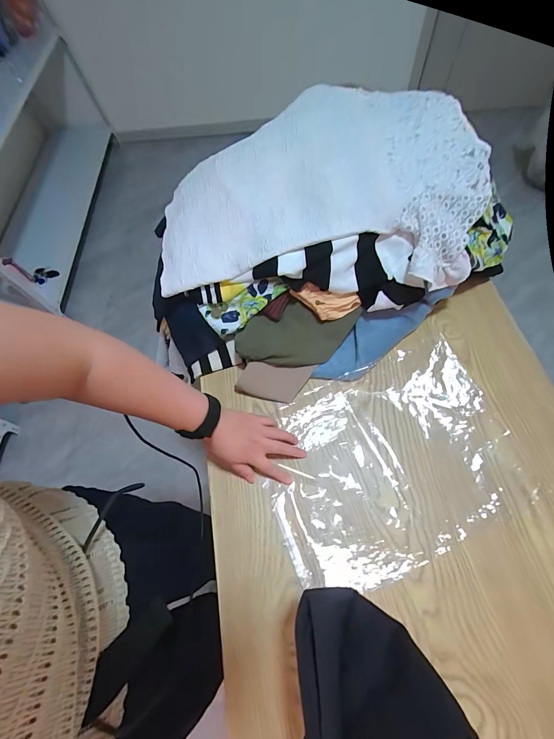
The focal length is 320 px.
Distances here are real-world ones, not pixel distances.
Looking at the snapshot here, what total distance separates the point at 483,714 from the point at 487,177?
2.451 ft

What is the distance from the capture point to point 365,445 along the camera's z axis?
523 millimetres

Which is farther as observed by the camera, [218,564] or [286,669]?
[218,564]

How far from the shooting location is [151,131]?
7.089 ft

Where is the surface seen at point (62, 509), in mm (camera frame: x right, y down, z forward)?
(-234, 153, 354)

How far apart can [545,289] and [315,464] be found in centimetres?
167.6

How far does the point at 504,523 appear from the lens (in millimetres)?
461

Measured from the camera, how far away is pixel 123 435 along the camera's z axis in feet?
4.33

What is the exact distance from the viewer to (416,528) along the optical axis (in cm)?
46.5

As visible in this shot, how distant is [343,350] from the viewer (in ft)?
1.93

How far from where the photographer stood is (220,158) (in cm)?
67.3

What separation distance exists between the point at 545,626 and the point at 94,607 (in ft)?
1.73

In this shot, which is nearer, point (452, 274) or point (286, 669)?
point (286, 669)

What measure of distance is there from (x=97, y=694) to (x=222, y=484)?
26.9 centimetres

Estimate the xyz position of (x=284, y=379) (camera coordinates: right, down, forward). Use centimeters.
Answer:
(1.3, 1.8, 57.2)

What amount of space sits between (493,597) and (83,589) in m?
0.49

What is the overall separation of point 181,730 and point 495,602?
1.512 feet

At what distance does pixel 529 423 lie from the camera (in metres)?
0.52

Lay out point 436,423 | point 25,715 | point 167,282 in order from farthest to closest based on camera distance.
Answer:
point 167,282, point 436,423, point 25,715

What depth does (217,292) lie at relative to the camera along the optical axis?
1.904 ft

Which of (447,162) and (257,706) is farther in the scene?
(447,162)

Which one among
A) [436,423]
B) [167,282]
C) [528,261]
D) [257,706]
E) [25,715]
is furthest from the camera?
[528,261]

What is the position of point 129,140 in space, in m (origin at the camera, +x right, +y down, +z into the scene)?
(-1.017, -1.578, 2.235)
